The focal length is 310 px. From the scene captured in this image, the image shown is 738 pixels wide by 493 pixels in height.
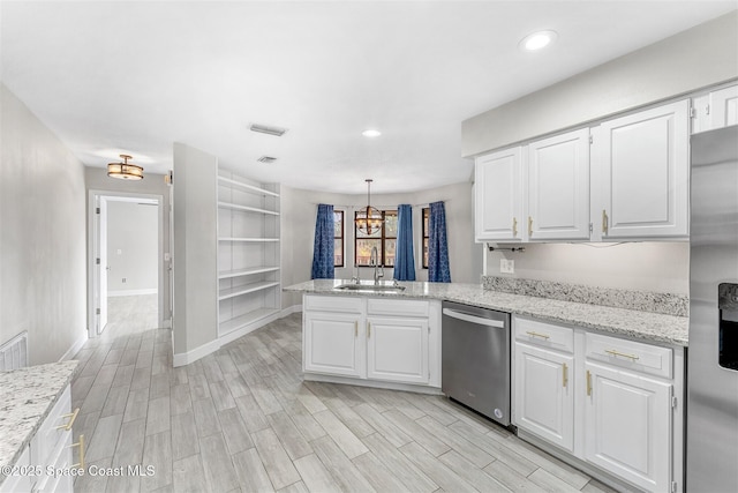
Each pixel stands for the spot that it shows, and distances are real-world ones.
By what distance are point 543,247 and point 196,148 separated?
379 cm

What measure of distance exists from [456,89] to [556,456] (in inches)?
101

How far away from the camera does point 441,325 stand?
2.75m

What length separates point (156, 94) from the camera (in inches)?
91.9

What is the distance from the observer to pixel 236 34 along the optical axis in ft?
5.51

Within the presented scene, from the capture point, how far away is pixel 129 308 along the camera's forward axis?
6.64m

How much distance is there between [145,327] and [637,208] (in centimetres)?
647

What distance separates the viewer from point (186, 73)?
2.06 meters

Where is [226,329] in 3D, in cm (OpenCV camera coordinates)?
(-200, 117, 442)

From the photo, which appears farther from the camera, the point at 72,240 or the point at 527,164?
the point at 72,240

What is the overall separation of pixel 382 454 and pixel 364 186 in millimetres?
4701

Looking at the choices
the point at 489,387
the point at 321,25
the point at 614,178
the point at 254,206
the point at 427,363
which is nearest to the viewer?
the point at 321,25

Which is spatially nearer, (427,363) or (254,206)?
(427,363)

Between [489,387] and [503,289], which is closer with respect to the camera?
[489,387]

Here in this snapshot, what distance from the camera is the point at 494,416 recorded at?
2346 mm

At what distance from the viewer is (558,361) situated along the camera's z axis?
1.98 m

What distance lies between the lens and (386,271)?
7.07 m

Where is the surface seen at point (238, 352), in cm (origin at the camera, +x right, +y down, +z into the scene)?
(-166, 134, 398)

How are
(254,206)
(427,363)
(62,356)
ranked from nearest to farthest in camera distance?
(427,363)
(62,356)
(254,206)

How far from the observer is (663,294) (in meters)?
1.99

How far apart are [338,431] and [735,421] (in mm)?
2091

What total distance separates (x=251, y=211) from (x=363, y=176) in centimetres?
201

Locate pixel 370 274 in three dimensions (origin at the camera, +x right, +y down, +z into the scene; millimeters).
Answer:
(38, 606, 6891)
